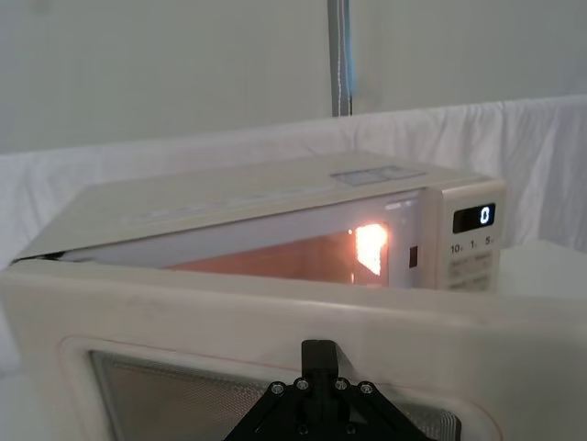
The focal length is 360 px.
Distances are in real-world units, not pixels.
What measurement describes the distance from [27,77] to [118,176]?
1.220ft

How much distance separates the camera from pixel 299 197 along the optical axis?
0.35m

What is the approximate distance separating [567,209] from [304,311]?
41.12 inches

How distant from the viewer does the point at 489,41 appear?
3.311 ft

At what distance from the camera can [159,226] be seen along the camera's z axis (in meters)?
0.29

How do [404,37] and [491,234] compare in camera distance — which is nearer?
[491,234]

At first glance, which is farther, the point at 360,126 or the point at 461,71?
the point at 461,71

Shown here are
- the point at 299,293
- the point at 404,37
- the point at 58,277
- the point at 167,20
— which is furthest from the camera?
the point at 404,37

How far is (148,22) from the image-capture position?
757mm

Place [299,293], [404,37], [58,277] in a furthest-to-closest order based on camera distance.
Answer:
[404,37]
[58,277]
[299,293]

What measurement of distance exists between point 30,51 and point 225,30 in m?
0.39

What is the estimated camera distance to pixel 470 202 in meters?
0.36

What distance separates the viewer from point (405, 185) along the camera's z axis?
0.37 m

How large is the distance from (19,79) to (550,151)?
3.884 feet

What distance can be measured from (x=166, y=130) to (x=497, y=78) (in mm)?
936

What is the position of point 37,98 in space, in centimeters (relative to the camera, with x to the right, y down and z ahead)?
(-52.3, -24.7, 72.7)

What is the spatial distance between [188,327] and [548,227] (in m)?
1.03

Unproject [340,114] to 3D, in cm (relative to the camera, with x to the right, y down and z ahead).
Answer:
(11.2, -27.0, 91.6)

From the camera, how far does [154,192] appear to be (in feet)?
1.43

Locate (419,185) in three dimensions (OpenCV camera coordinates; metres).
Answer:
(0.123, -0.036, 0.362)

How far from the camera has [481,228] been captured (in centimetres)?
37.0

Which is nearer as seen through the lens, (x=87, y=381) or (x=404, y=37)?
(x=87, y=381)

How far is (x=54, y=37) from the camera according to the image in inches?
28.12
